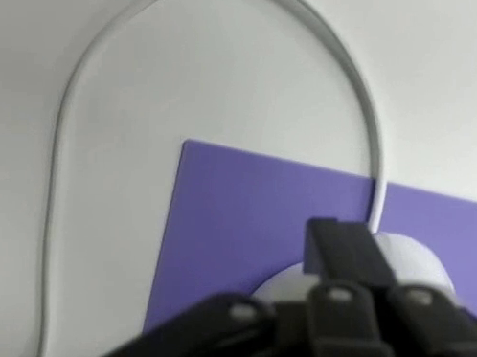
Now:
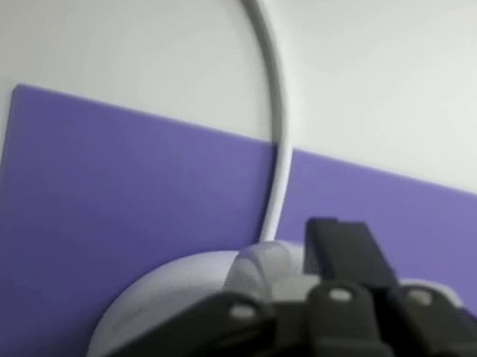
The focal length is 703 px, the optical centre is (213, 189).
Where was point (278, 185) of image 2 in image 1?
[376, 208]
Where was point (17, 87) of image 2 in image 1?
[186, 141]
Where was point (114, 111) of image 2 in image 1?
[256, 157]
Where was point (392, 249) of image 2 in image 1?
[460, 254]
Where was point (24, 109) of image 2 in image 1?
[191, 156]
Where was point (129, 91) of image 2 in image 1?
[267, 142]
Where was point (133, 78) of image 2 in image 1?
[270, 134]
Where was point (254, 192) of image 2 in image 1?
[357, 214]
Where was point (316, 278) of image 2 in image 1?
on the gripper
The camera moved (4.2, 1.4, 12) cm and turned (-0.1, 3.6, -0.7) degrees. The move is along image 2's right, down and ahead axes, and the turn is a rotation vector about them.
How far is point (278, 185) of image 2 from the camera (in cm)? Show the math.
Match in image 1: (376, 208)
Lens distortion: small
Without the rotation = (376, 208) rotated by (0.1, -3.6, 0.7) degrees = (330, 208)
Disparity in x = 330 - 278 = 52 px
Pixels from centre = 330 - 213 = 117 px
Depth = (focal length * move right - pixels from centre * move ahead) / disparity = (703 * 4.2 - 117 * 12) / 52 = (2952.6 - 1404) / 52 = 1548.6 / 52 = 29.8 cm
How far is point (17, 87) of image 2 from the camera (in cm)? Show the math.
Match in image 1: (186, 141)
Lens distortion: small
Without the rotation = (186, 141) rotated by (0.1, -3.6, 0.7) degrees = (142, 139)
Disparity in x = 142 - 17 = 125 px
Pixels from centre = 142 - 213 = -71 px
Depth = (focal length * move right - pixels from centre * move ahead) / disparity = (703 * 4.2 - (-71) * 12) / 125 = (2952.6 - (-852)) / 125 = 3804.6 / 125 = 30.4 cm
